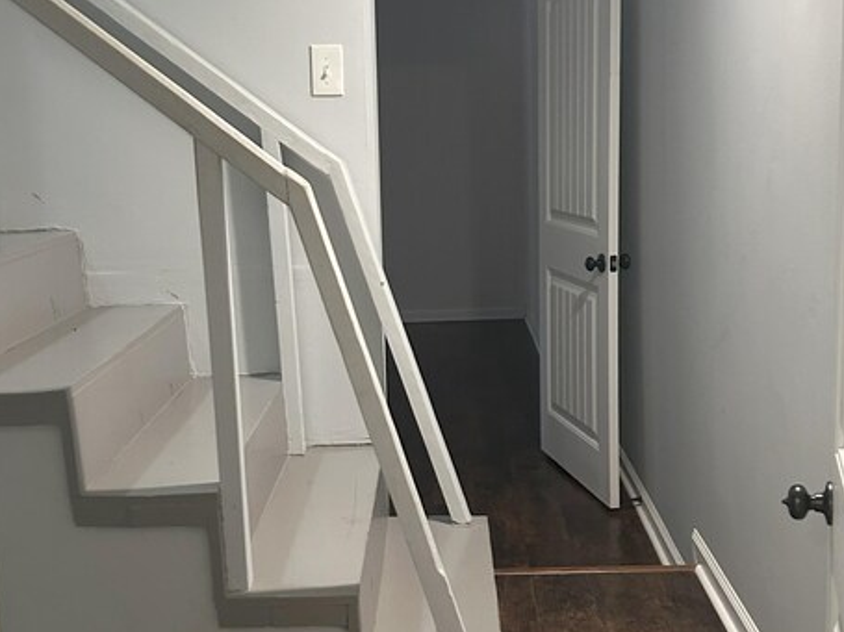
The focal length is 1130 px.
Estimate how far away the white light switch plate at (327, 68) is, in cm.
293.9
